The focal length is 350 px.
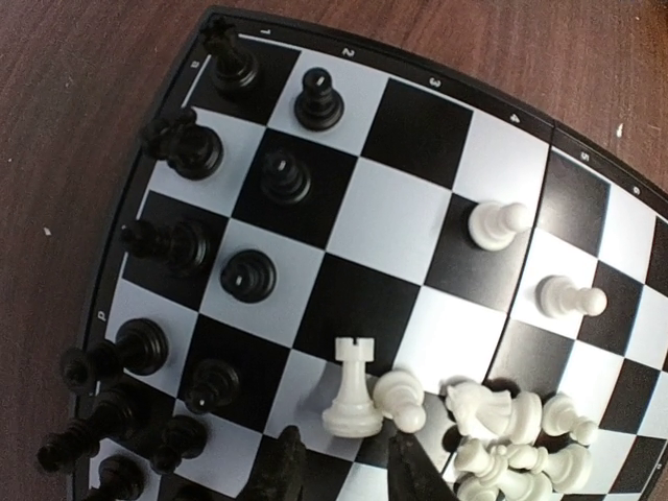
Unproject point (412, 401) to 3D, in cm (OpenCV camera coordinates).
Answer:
(1.9, 3.9, 9.0)

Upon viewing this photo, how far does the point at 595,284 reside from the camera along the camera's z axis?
0.109m

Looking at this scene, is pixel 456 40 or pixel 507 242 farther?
pixel 456 40

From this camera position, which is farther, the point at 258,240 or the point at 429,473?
the point at 258,240

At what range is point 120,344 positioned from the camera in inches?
3.42

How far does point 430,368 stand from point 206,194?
90 millimetres

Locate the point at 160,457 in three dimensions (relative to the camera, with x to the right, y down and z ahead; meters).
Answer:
(-0.053, 0.057, 0.082)

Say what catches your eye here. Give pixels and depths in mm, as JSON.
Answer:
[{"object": "white rook", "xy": [352, 395], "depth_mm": 96}, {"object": "board", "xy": [406, 125], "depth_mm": 107}]

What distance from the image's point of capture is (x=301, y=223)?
10.6cm

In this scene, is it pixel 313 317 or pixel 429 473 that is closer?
pixel 429 473

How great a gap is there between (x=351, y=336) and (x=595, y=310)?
0.247 feet

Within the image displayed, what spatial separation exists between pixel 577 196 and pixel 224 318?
131mm

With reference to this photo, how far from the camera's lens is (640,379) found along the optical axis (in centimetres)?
10.9

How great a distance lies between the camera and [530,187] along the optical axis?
10.8 centimetres

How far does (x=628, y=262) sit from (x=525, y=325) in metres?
0.057

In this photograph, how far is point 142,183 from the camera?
0.104 meters

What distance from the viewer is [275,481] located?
64 mm

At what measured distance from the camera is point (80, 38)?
12.1cm
